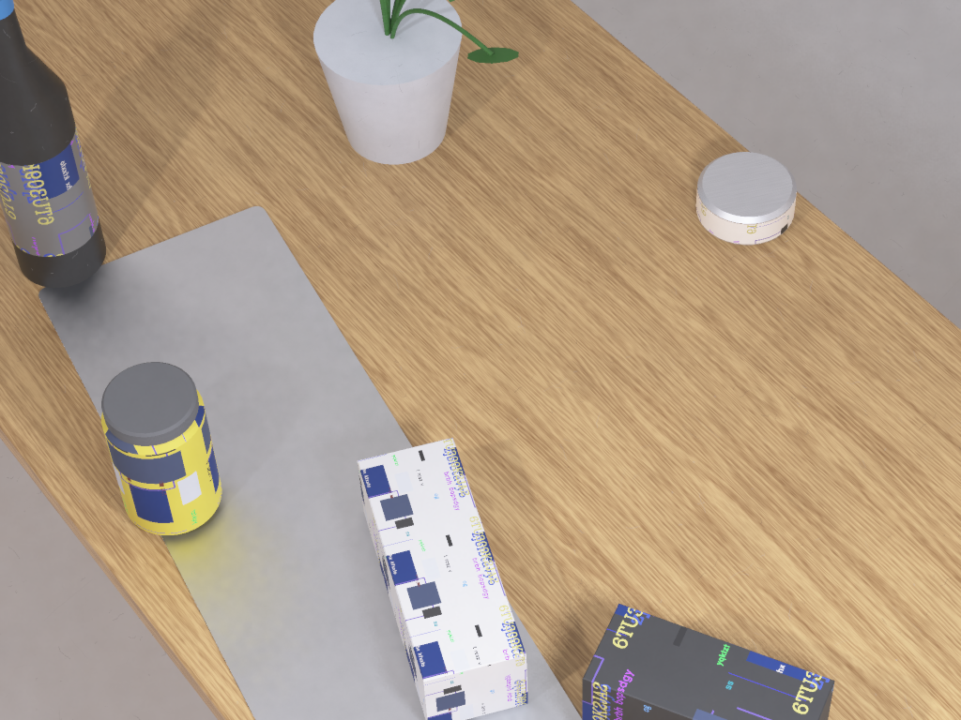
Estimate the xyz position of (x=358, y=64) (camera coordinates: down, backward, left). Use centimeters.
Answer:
(-25.3, -186.9, 10.5)

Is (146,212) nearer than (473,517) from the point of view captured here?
No

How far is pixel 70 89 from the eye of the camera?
2029mm

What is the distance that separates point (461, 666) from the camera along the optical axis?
154.3 centimetres

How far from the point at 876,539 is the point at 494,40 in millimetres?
642

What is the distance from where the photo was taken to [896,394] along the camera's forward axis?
1771 millimetres

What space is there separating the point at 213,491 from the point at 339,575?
0.119m

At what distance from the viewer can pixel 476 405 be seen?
1.779m

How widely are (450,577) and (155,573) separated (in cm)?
24.9

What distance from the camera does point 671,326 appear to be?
1.824 meters

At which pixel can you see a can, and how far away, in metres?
(746, 198), 1.865 metres

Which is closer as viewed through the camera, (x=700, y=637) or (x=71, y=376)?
(x=700, y=637)

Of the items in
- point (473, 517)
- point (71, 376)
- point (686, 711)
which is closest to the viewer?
point (686, 711)

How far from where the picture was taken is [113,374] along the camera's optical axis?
181.0 cm

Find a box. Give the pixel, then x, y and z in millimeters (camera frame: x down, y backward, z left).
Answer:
(443, 583), at (162, -1587, 27)

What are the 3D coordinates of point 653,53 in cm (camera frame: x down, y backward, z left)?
(-42.7, -304.7, -24.1)

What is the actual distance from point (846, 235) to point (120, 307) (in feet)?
2.049

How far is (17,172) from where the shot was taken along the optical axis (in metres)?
1.762

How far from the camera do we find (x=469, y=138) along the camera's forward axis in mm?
1971
